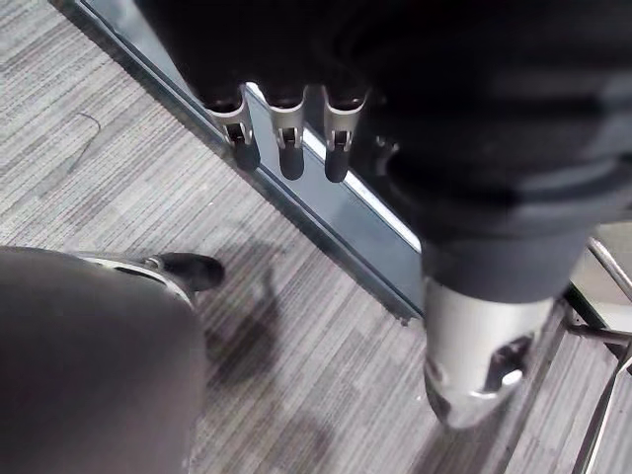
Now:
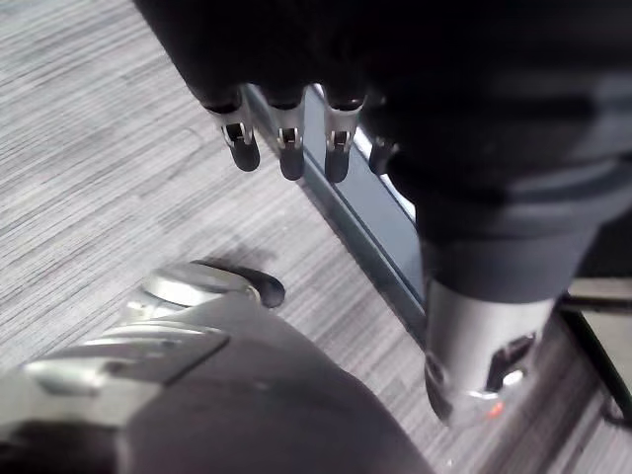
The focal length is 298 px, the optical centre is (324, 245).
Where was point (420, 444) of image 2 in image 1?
[387, 388]
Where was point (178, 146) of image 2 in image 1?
[72, 135]
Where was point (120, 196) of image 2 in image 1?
[19, 199]
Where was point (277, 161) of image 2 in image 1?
[189, 133]
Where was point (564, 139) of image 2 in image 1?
on the gripper
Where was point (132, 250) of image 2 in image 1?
hidden
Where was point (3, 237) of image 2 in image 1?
out of view
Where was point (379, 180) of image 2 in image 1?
hidden
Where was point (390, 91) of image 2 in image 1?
on the gripper
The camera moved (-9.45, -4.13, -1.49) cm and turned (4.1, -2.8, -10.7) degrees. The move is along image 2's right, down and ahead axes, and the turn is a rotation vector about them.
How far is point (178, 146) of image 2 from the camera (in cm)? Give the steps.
Match in image 1: (72, 135)
Lens distortion: small
Corrected for the turn = (72, 135) rotated by (-4.1, 2.8, 10.7) degrees = (123, 122)
Shift in x = 123 - 178 = -55 px
Pixels from centre = 123 - 324 = -201 px
Depth = (focal length × move right - pixels from centre × move ahead) / shift = (298 × (-9.45) - (-201) × (-1.49)) / (-55) = (-2816.1 - 299.49) / (-55) = -3115.59 / (-55) = 56.6 cm
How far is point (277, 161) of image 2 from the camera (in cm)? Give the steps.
Match in image 1: (189, 133)
Lens distortion: small
Corrected for the turn = (189, 133) rotated by (-4.1, 2.8, 10.7) degrees = (229, 138)
Shift in x = 229 - 277 = -48 px
Pixels from centre = 229 - 324 = -95 px
Depth = (focal length × move right - pixels from centre × move ahead) / shift = (298 × (-9.45) - (-95) × (-1.49)) / (-48) = (-2816.1 - 141.55) / (-48) = -2957.65 / (-48) = 61.6 cm
